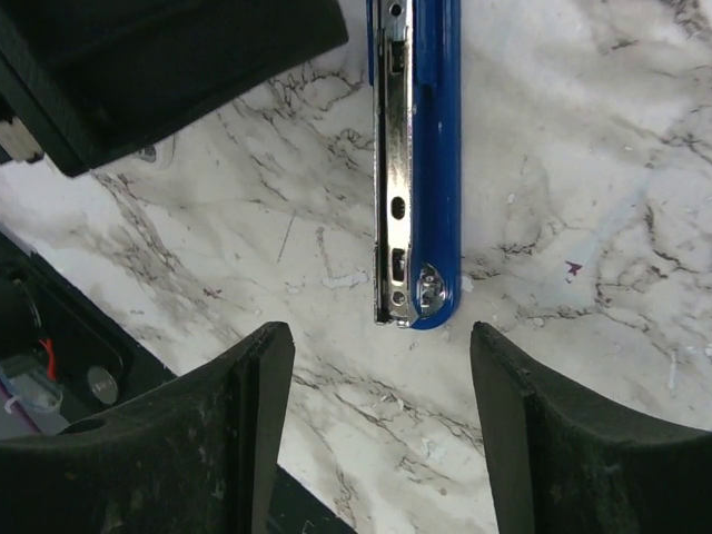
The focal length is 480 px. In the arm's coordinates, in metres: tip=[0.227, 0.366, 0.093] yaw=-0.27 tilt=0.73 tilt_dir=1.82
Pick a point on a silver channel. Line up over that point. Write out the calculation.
Silver channel: pixel (395, 308)
Where the gripper would land: (448, 276)
Error right in the picture ≈ -0.016 m
Error up in the picture ≈ -0.011 m
Picture right, in the arm's axes = (cos(yaw), sin(yaw)) = (cos(-0.27), sin(-0.27)) = (0.964, -0.267)
Picture up, in the arm's axes = (-sin(yaw), cos(yaw)) = (0.267, 0.964)
Move = error right × picture right + error up × picture up = -0.016 × (0.964, -0.267) + (-0.011) × (0.267, 0.964) = (-0.018, -0.006) m
Goal = tip + move = (0.227, 0.366) + (-0.018, -0.006) = (0.209, 0.360) m
Length of the move = √((-0.018)² + (-0.006)²) = 0.019 m
Lined up before moving (within 0.02 m)? 0.019 < 0.02, so yes
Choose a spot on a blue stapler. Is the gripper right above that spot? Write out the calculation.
Blue stapler: pixel (412, 25)
Where the gripper would land: (448, 276)
Error right in the picture ≈ -0.007 m
Error up in the picture ≈ 0.096 m
Picture right, in the arm's axes = (cos(yaw), sin(yaw)) = (cos(-0.27), sin(-0.27)) = (0.964, -0.267)
Picture up, in the arm's axes = (-sin(yaw), cos(yaw)) = (0.267, 0.964)
Move = error right × picture right + error up × picture up = -0.007 × (0.964, -0.267) + 0.096 × (0.267, 0.964) = (0.019, 0.094) m
Goal = tip + move = (0.227, 0.366) + (0.019, 0.094) = (0.246, 0.460) m
Length of the move = √(0.019² + 0.094²) = 0.096 m
Lined up (within 0.02 m)? 0.096 ≥ 0.02, so no
